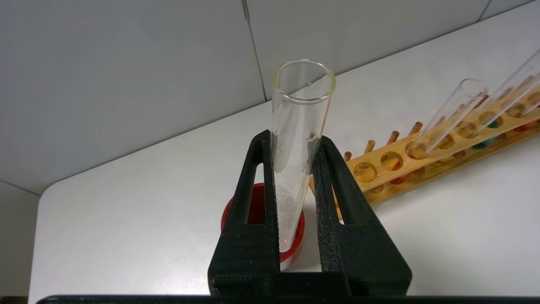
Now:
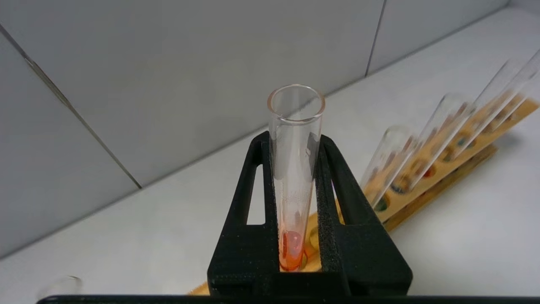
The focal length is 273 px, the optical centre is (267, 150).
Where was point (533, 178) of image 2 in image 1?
out of view
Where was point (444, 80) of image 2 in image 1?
out of view
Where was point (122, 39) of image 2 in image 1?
out of view
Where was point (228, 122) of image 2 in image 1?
[340, 49]
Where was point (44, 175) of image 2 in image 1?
[205, 75]
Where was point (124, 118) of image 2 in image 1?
[269, 33]
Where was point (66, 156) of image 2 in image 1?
[223, 61]
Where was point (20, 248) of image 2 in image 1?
[172, 133]
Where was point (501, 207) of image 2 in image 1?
out of view
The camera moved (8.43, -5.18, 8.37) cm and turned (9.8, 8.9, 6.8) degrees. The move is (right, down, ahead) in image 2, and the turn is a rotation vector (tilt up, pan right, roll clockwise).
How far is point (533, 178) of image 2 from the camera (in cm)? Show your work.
In image 1: out of view, so can't triangulate
Depth: about 33.8 cm
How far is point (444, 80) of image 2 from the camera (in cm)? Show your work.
In image 1: out of view, so can't triangulate
Depth: about 46.9 cm
